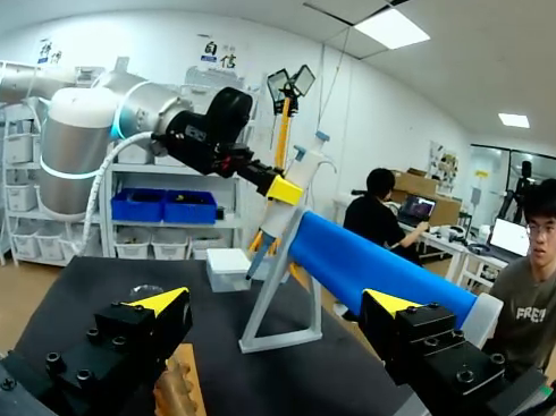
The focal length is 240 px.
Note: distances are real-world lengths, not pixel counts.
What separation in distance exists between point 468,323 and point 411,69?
3.489 m

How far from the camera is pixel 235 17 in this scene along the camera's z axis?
1.940 meters

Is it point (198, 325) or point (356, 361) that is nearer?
point (356, 361)

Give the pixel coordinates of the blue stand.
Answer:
(373, 265)

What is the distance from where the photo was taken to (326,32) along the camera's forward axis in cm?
210.9

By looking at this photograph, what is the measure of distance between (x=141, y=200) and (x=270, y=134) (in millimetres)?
1411

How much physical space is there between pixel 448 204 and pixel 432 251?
0.745 m

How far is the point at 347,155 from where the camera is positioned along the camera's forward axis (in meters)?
2.847

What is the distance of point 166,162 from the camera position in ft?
5.430

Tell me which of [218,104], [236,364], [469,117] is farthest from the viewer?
[469,117]

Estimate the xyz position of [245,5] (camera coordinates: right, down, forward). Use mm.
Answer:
(-313, -1980, 1697)

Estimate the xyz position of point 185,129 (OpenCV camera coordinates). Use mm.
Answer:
(-115, -98, 272)

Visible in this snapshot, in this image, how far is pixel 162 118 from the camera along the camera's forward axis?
268mm

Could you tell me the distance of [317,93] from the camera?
250.5 cm

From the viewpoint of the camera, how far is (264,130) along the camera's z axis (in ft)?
7.718

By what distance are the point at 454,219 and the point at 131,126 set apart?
378.1 centimetres

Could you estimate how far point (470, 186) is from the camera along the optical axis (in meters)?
4.245
